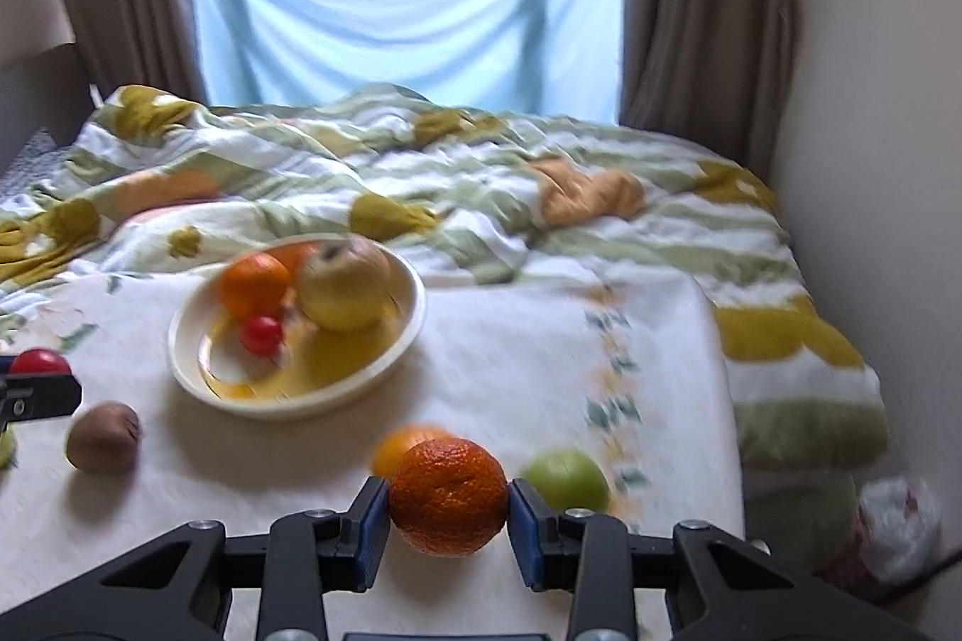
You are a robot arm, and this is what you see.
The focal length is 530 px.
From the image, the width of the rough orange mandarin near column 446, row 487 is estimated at 2.9cm.
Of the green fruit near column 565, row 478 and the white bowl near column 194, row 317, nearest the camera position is the green fruit.
